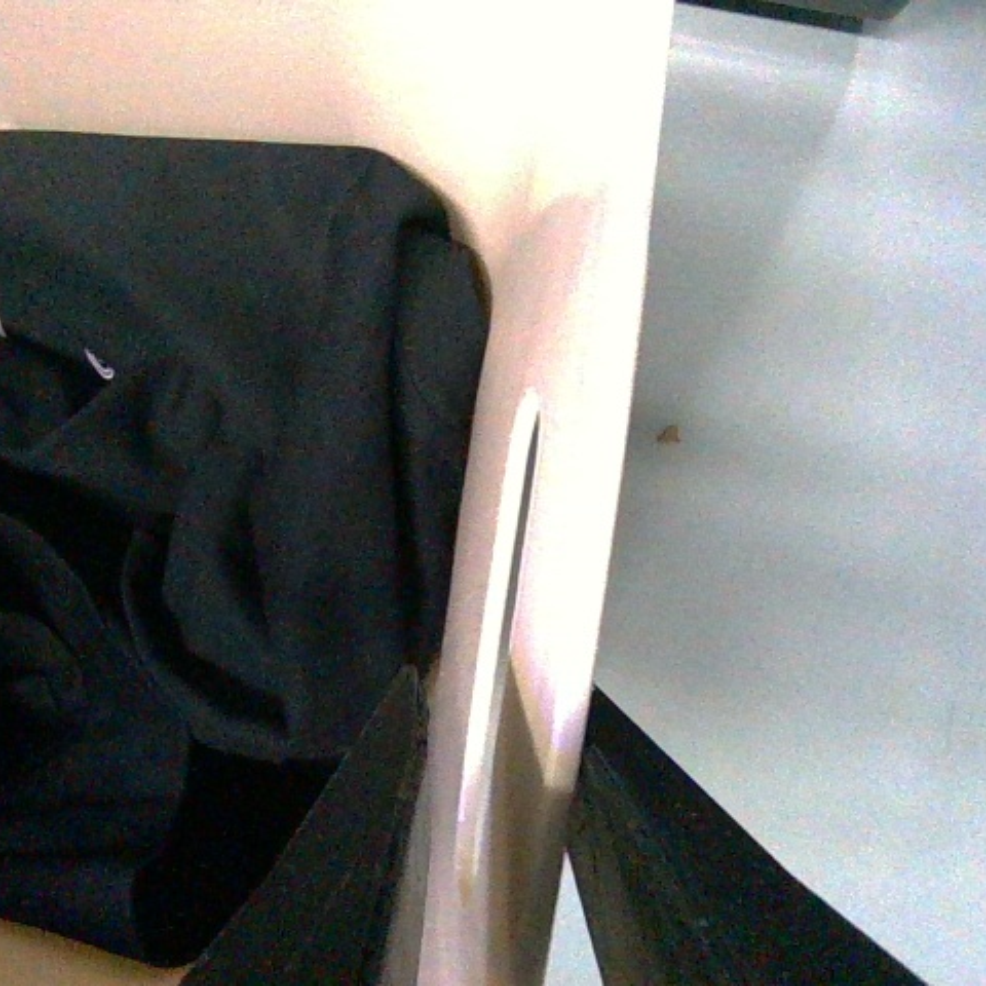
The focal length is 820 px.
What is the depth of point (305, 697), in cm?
19.4
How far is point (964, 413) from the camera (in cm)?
31.8
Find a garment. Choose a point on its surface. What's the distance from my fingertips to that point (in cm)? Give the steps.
Where the fingertips would meet: pixel (467, 686), depth ≈ 10.0 cm
Garment: pixel (107, 409), depth ≈ 25.8 cm
Ahead = object depth - fingertip depth = 25.8 - 10.0 = 15.8 cm
Right of the fingertips ≈ -10.1 cm
Down from the fingertips ≈ -5.2 cm
Distance = sqrt(ahead^2 + right^2 + down^2) = sqrt(15.8^2 + (-10.1)^2 + (-5.2)^2) = 19.5 cm
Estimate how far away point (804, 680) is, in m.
0.320
